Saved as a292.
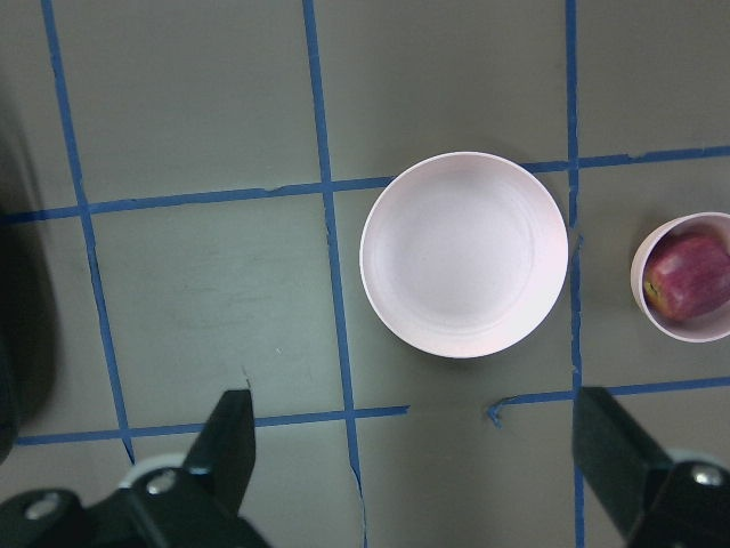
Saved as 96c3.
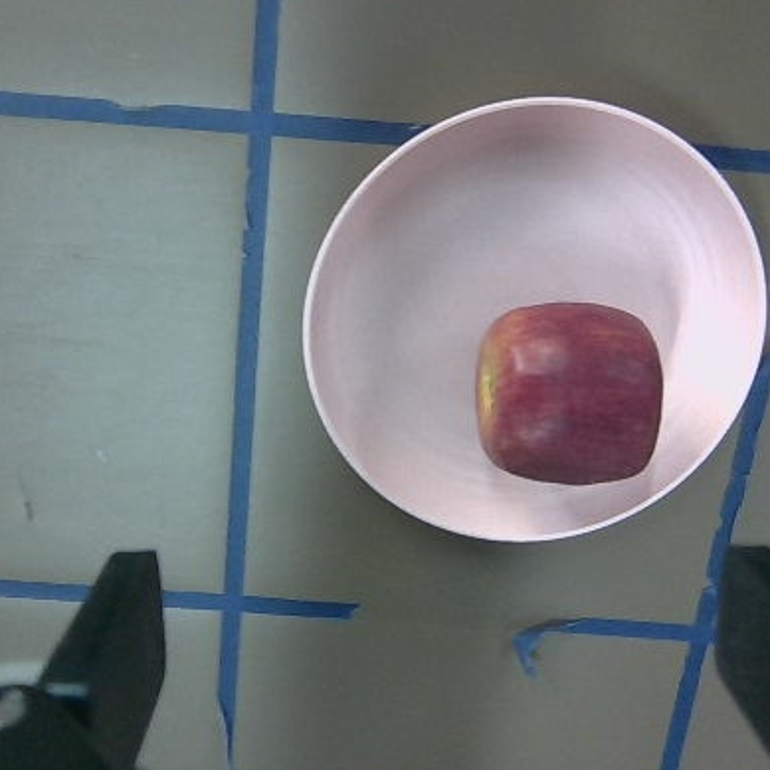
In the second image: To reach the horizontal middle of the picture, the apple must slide left.
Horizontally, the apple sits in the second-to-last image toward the right.
